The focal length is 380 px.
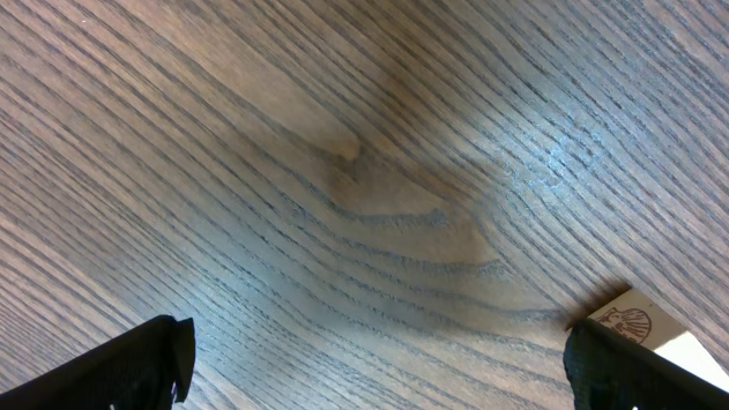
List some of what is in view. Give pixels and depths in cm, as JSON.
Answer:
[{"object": "pale cube", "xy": [641, 327], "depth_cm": 12.8}]

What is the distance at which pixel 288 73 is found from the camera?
0.441 feet

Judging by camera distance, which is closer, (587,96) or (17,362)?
(587,96)

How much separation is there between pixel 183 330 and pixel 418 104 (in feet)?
0.331

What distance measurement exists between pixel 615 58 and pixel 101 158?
19.3 centimetres

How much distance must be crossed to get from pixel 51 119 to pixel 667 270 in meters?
0.244

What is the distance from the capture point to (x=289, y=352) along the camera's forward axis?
16.1 cm

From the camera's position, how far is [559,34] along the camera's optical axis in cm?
12.2

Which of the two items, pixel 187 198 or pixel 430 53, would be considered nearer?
pixel 430 53

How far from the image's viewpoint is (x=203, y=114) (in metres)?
0.141

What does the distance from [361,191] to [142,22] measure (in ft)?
0.331

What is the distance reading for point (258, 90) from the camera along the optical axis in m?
0.137

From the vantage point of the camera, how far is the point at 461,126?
0.433 feet

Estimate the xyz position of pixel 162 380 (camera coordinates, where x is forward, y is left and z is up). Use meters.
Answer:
(0.085, 0.046, -0.040)

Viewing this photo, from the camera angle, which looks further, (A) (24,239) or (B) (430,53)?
(A) (24,239)

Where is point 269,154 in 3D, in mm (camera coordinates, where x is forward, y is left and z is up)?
(142, 36, 19)

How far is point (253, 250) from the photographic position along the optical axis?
0.498 feet

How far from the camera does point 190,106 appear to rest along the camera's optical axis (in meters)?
0.141
